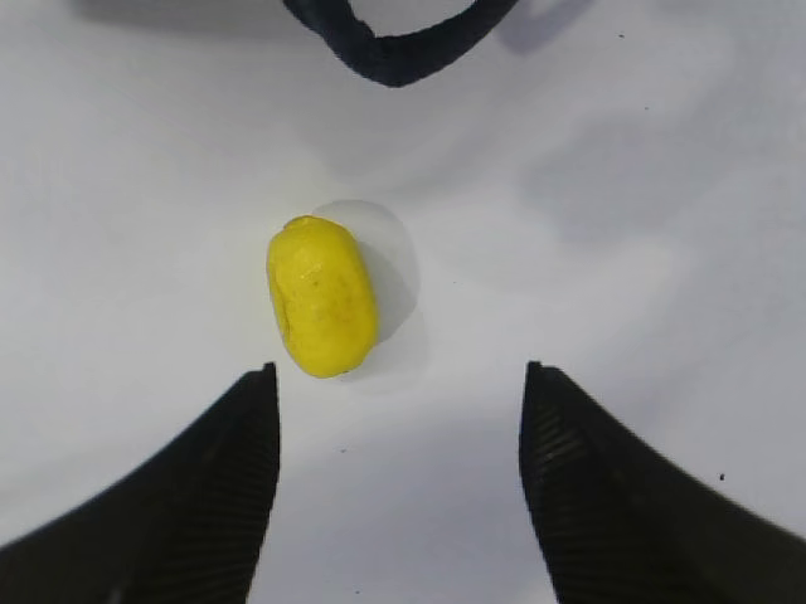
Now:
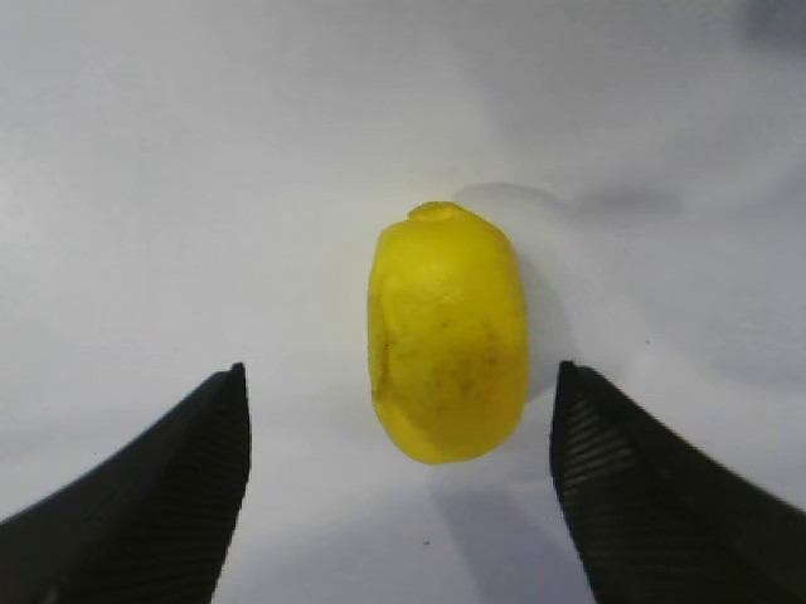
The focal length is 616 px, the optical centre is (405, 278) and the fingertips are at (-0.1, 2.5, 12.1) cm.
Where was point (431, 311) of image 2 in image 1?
[306, 277]
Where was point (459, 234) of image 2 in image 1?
[315, 231]
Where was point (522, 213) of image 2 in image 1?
[356, 216]
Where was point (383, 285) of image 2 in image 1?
[275, 270]
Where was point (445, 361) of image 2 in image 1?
[321, 304]
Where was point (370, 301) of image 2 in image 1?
[269, 281]
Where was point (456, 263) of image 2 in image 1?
[316, 247]
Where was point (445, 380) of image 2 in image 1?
[323, 315]
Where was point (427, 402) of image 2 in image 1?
[315, 332]
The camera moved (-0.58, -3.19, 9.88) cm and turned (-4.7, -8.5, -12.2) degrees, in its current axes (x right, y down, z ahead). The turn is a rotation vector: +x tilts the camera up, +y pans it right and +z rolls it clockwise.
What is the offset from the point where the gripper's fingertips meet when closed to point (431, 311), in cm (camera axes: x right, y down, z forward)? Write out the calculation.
In image 1: (306, 277)
Lens distortion: small
With the camera's turn undone = (306, 277) rotated by (4.7, 8.5, 12.2) degrees = (405, 216)
Shift in y = 216 − 311 = -95 px
Pixels from centre = 216 − 278 = -62 px
Depth = (focal length × move down − pixels from centre × move ahead) / shift = (616 × (-3.19) − (-62) × 9.88) / (-95) = (-1965.04 − (-612.56)) / (-95) = -1352.48 / (-95) = 14.2 cm
Right of the camera = (x − centre x) × depth / focal length = (431 − 405) × 14.2 / 616 = 0.6 cm
Down from the camera = (y − centre y) × depth / focal length = (311 − 278) × 14.2 / 616 = 0.8 cm
Offset = (right, down, depth) − fingertips = (0.6, 0.8, 14.2) − (-0.1, 2.5, 12.1) = (0.7, -1.7, 2.1) cm
Between the fingers? no
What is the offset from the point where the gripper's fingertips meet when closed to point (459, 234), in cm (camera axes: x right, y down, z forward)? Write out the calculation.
In image 1: (315, 231)
Lens distortion: small
With the camera's turn undone = (315, 231) rotated by (4.7, 8.5, 12.2) degrees = (423, 172)
Shift in y = 172 − 234 = -62 px
Pixels from centre = 172 − 278 = -106 px
Depth = (focal length × move down − pixels from centre × move ahead) / shift = (616 × (-3.19) − (-106) × 9.88) / (-62) = (-1965.04 − (-1047.28)) / (-62) = -917.76 / (-62) = 14.8 cm
Right of the camera = (x − centre x) × depth / focal length = (459 − 405) × 14.8 / 616 = 1.3 cm
Down from the camera = (y − centre y) × depth / focal length = (234 − 278) × 14.8 / 616 = -1.1 cm
Offset = (right, down, depth) − fingertips = (1.3, -1.1, 14.8) − (-0.1, 2.5, 12.1) = (1.4, -3.6, 2.7) cm
Between the fingers? no
